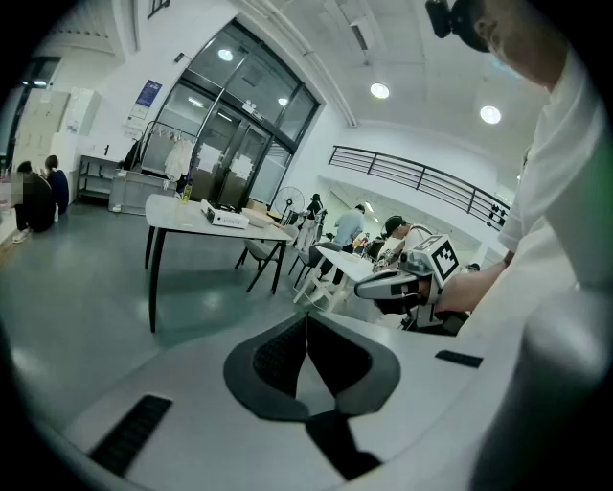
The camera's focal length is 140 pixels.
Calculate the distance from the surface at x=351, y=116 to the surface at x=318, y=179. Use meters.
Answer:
2.58 metres.
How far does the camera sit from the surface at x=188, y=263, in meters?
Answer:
1.36 metres.
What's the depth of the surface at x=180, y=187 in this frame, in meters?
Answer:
2.10 metres.
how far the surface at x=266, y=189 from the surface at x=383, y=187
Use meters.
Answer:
3.47 metres.
